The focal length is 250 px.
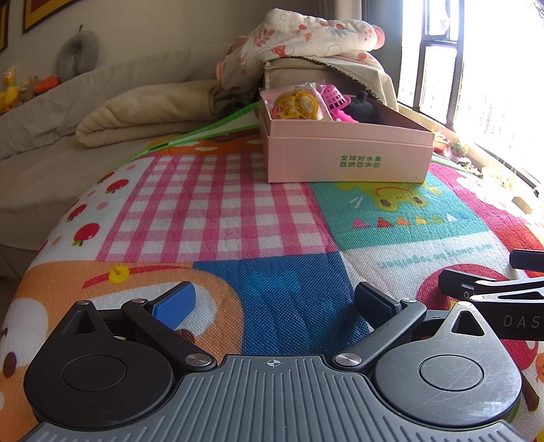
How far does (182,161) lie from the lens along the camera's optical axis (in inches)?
12.22

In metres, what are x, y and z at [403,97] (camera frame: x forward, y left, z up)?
(2.885, -1.825, 1.768)

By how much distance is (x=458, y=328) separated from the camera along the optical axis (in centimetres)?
7.4

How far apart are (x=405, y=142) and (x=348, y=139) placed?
71 millimetres

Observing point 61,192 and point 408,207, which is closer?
point 408,207

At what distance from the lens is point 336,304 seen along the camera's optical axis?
0.490 ft

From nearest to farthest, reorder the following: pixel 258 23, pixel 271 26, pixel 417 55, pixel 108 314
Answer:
1. pixel 108 314
2. pixel 271 26
3. pixel 258 23
4. pixel 417 55

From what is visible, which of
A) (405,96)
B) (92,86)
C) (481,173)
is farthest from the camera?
(405,96)

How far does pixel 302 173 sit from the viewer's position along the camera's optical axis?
259 millimetres

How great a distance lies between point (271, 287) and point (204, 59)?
1.01 m

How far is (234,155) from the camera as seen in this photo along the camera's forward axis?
12.86 inches

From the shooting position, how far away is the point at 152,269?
16.7 cm

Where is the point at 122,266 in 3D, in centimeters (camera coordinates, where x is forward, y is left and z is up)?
(16.7, 11.3, -3.2)

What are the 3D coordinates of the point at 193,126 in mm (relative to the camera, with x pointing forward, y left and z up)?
(605, 204, 254)

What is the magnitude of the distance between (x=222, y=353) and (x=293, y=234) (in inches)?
4.28

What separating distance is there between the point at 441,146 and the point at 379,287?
2.38 meters

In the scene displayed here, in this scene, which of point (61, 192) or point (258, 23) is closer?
point (61, 192)

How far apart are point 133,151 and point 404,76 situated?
3.64 meters

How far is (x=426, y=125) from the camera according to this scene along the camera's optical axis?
235.1 centimetres

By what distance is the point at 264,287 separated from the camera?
16.0 centimetres

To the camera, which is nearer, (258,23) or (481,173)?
(258,23)

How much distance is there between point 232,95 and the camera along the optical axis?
23.86 inches

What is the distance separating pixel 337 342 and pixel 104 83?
124.5cm
